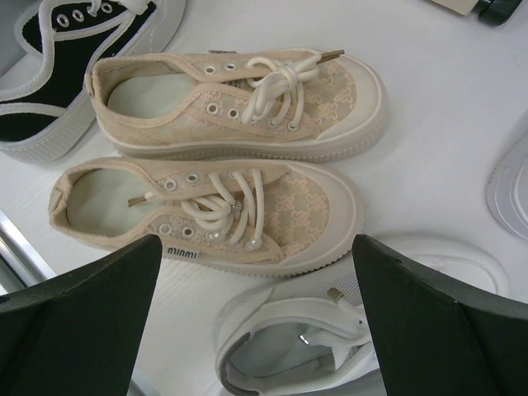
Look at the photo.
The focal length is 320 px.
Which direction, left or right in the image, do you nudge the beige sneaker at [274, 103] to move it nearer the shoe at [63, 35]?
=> Left.
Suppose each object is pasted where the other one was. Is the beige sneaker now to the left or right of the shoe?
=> Left.
